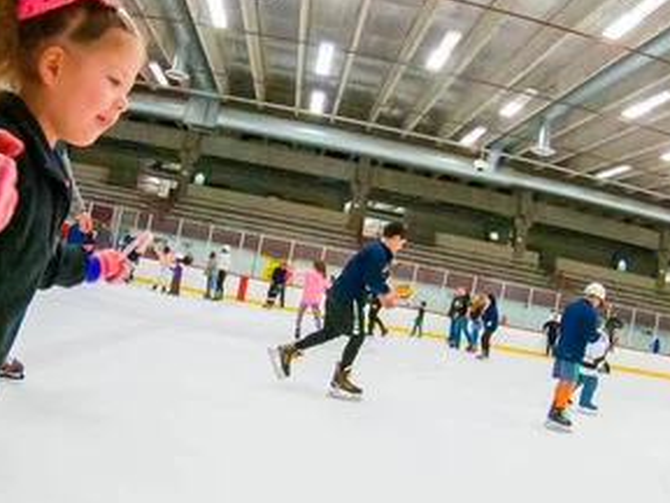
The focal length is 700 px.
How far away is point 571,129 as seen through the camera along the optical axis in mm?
18482

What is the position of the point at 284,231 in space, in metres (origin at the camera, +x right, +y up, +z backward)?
(-1.81, 0.69, -25.10)

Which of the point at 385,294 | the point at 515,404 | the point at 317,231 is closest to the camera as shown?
the point at 385,294

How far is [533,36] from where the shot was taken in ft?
43.2

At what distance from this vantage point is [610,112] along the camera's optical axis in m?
15.9

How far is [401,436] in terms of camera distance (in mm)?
3634

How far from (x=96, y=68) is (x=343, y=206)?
89.8 ft

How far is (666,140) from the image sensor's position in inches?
702

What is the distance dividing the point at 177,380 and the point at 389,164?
23859mm

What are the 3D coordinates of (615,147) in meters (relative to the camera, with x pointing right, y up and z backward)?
(7.59, 2.79, -19.36)

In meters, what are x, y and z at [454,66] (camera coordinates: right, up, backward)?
(2.53, 3.92, -15.10)

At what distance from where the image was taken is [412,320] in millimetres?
17181

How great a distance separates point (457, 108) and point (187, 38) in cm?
711

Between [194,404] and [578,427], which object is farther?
[578,427]

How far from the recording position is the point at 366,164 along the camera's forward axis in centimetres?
2615

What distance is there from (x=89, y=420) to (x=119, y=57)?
204 cm

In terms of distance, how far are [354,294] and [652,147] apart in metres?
16.0

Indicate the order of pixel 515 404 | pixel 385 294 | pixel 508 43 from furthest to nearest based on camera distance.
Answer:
1. pixel 508 43
2. pixel 515 404
3. pixel 385 294

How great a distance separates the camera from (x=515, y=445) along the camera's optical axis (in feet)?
12.9

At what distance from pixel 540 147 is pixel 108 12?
16923 mm

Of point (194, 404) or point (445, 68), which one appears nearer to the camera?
point (194, 404)

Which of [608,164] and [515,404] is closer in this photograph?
[515,404]

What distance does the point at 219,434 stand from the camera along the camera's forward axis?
298 cm
